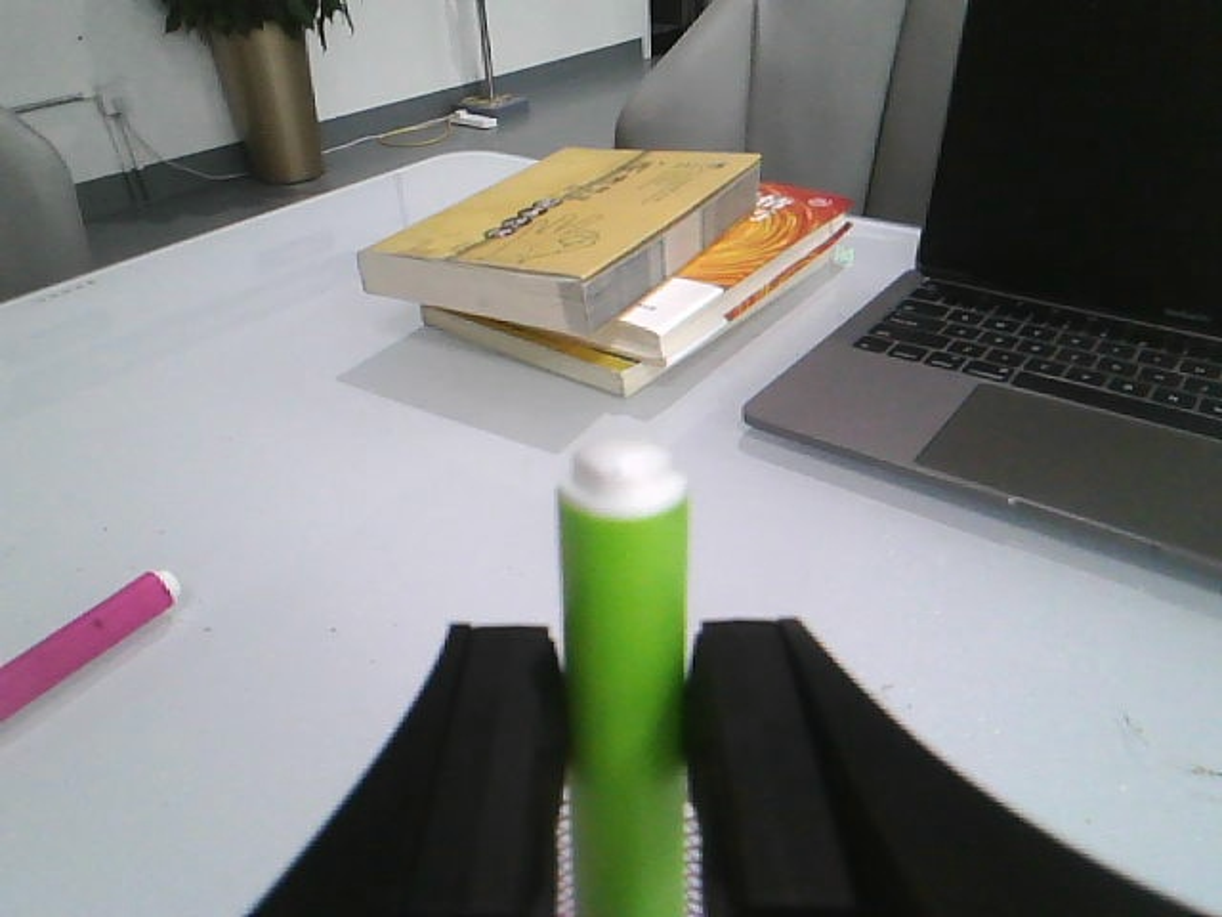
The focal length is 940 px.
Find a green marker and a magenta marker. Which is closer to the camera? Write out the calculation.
Green marker: pixel (621, 497), depth ≈ 9.9 cm
Magenta marker: pixel (159, 583), depth ≈ 34.7 cm
Comparison: 9.9 < 34.7
Closer: green marker
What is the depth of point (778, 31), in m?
0.940
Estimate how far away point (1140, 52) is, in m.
0.469
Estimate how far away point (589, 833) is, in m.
0.114
